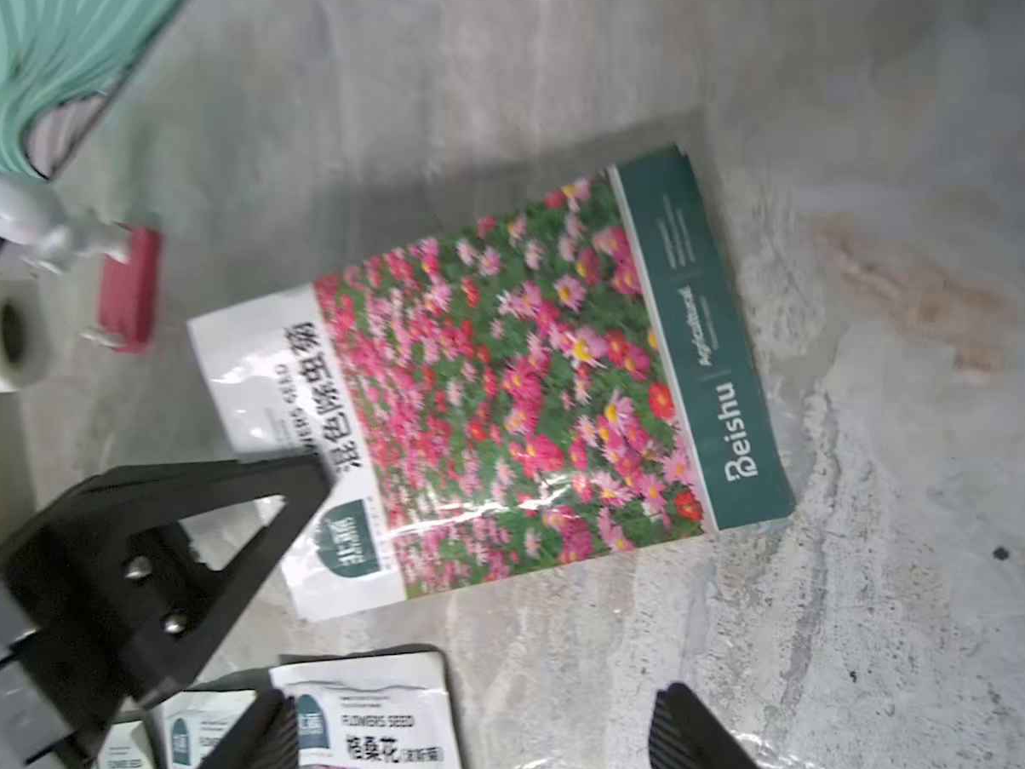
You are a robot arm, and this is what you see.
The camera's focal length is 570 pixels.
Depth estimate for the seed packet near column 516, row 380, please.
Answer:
18.6 cm
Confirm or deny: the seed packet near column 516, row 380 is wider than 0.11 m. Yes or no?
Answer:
yes
